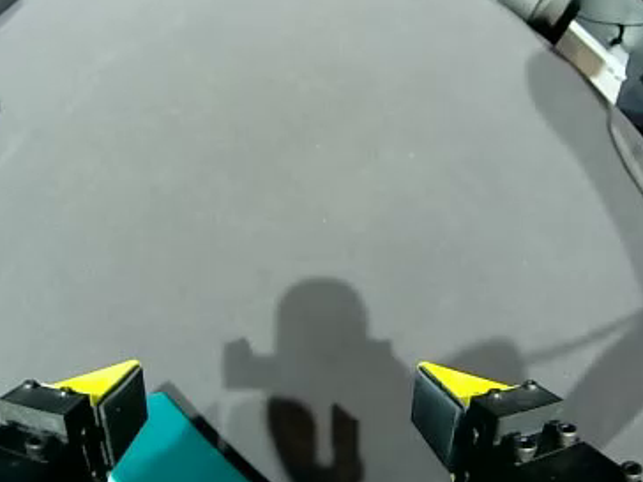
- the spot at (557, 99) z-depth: 14.6 inches
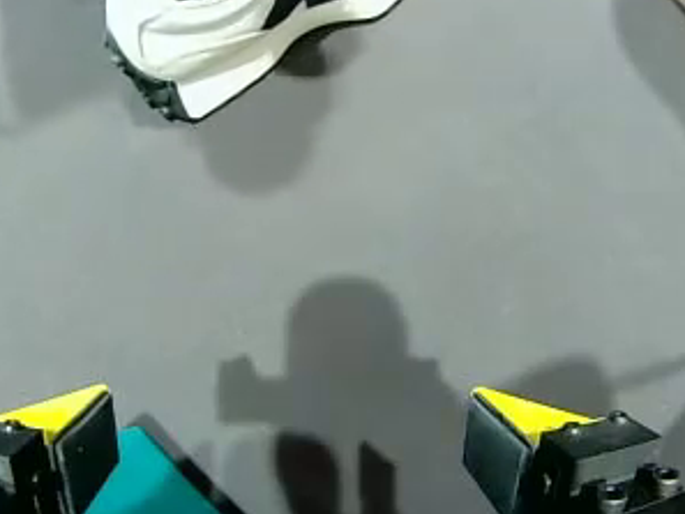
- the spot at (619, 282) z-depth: 12.1 inches
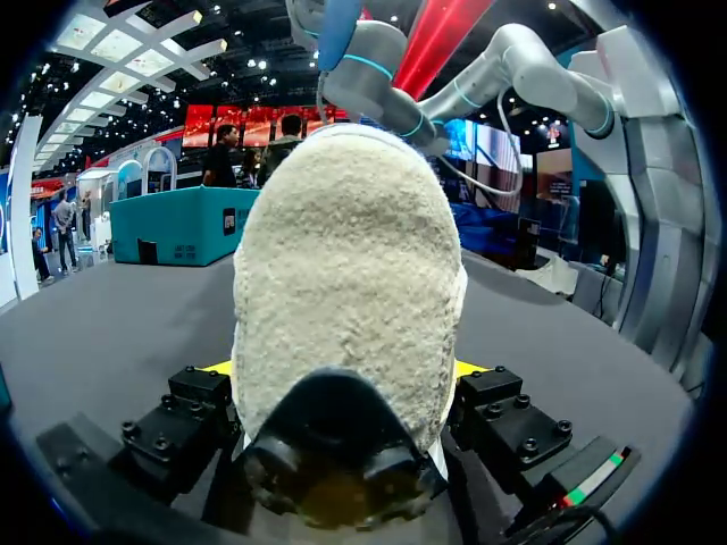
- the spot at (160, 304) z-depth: 8.3 inches
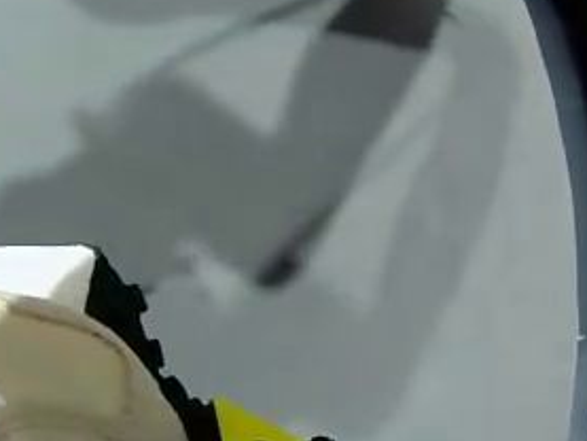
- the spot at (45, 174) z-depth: 11.8 inches
